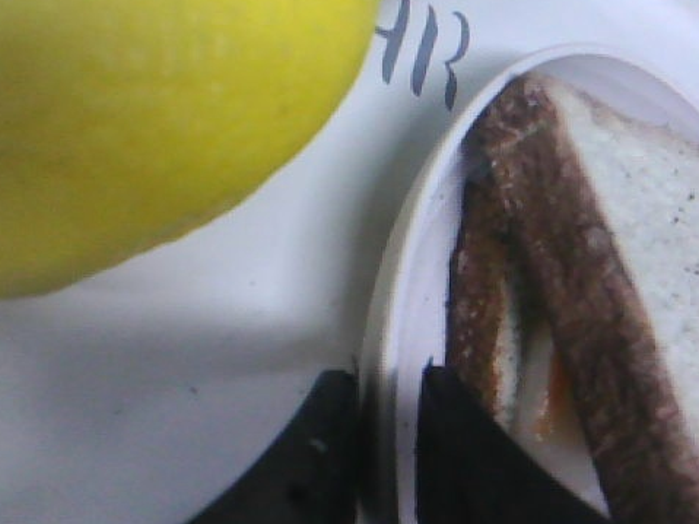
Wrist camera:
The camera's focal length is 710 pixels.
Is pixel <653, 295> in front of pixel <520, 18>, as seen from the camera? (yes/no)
Yes.
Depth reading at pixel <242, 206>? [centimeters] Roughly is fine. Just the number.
15
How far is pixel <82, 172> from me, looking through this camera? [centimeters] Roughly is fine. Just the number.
8
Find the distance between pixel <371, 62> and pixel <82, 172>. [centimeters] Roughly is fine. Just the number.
11
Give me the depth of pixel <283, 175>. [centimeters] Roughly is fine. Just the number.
15
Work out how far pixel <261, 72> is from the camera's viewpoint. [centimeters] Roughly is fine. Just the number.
9
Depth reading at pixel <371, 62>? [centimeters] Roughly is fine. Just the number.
18
